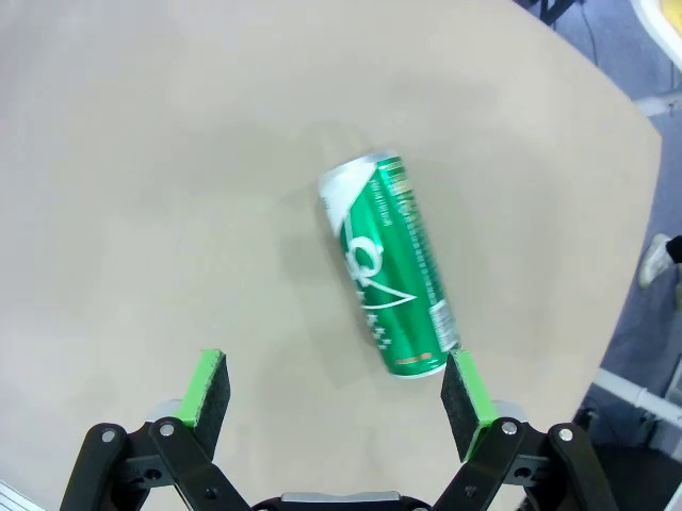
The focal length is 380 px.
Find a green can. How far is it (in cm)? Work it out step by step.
Pixel: (368, 197)
Edges: (355, 160), (428, 373)
Span in pixels = sqrt((428 - 355)**2 + (373 - 160)**2) = 225 px
True span ~ 13.1 cm
Distance from the camera = focal length * true span / span in pixels = 380 * 13.1 / 225 = 22.1 cm
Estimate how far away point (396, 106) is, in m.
0.252
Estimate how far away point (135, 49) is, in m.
0.217
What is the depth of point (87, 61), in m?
0.211
